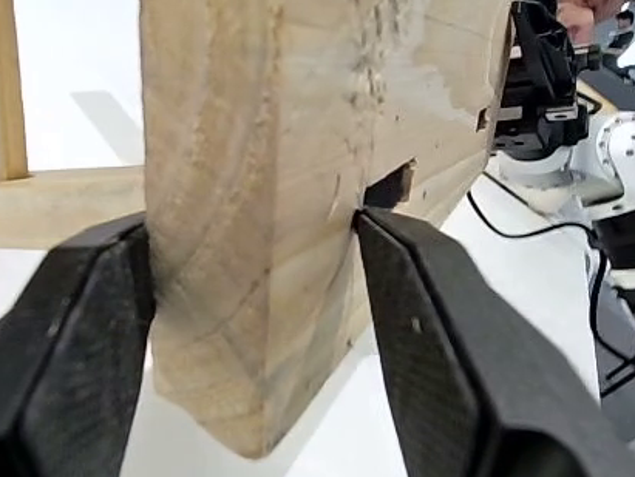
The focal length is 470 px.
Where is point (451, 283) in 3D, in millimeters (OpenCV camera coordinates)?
(19, 6, 66)

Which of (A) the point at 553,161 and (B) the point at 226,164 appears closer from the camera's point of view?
(B) the point at 226,164

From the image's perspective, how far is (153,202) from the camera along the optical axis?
0.080m

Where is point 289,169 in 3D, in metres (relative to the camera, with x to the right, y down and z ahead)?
(-0.005, -0.011, 0.075)

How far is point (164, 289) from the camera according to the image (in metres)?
0.086

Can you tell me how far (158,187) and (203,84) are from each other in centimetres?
2.0

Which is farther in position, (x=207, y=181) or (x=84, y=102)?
(x=84, y=102)

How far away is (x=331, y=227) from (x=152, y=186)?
0.035 m

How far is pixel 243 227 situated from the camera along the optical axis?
3.03 inches

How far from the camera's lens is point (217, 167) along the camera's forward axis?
74 millimetres

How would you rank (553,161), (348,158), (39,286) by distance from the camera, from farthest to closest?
(553,161)
(348,158)
(39,286)

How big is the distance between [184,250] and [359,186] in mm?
39

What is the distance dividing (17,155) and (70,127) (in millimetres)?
228

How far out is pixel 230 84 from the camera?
69 millimetres

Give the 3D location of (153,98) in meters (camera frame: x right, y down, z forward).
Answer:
(-0.027, -0.023, 0.074)

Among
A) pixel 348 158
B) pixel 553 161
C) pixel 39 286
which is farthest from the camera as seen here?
pixel 553 161

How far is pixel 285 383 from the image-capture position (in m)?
0.099

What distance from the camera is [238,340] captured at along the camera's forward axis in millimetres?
88

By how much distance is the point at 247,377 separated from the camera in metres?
0.091

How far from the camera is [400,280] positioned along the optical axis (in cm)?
7.1

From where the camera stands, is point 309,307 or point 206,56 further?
point 309,307

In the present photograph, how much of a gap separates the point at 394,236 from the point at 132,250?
4.3 cm
